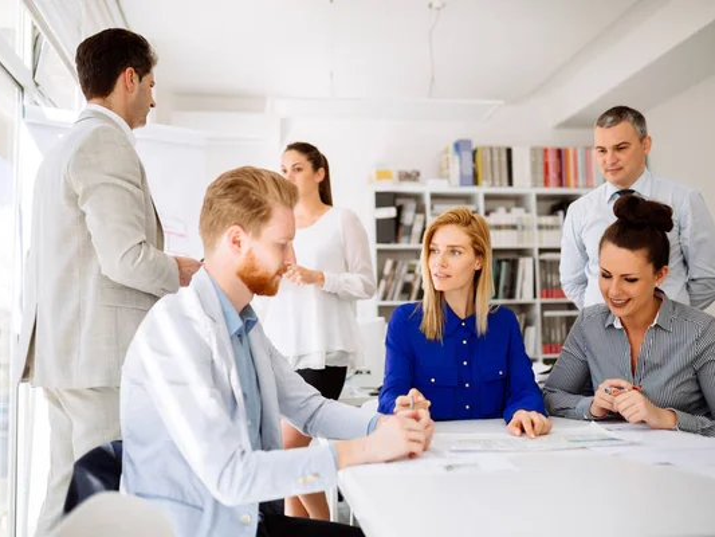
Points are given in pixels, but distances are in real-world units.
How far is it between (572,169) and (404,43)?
76.9 inches

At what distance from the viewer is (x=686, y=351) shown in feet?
5.05

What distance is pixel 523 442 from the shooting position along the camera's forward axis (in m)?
1.29

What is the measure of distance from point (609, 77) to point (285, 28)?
236 centimetres

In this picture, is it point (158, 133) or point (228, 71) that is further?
point (228, 71)

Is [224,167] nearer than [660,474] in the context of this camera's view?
No

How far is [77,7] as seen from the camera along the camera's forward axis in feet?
10.4

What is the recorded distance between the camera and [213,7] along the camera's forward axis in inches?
153

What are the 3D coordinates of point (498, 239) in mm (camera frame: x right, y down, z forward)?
(1175, -240, 5293)

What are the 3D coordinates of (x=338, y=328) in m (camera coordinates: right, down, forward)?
(-0.07, 0.23, 2.43)

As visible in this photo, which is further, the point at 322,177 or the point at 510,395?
the point at 322,177

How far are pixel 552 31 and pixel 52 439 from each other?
12.9ft

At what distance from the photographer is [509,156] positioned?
5377mm

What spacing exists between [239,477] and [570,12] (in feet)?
12.8

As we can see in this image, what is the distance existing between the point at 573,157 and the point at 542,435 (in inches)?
177

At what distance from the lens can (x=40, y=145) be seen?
2488 millimetres

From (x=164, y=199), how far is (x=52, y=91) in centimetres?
73

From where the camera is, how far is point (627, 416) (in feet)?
4.65

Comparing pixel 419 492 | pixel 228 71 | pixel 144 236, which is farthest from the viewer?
pixel 228 71

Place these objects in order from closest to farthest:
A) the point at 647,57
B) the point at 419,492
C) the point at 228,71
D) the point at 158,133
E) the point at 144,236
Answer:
the point at 419,492, the point at 144,236, the point at 158,133, the point at 647,57, the point at 228,71

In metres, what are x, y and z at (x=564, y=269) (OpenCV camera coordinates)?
(0.82, 0.00, 2.50)

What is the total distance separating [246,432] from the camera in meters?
1.03

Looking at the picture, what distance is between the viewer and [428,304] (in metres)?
1.76
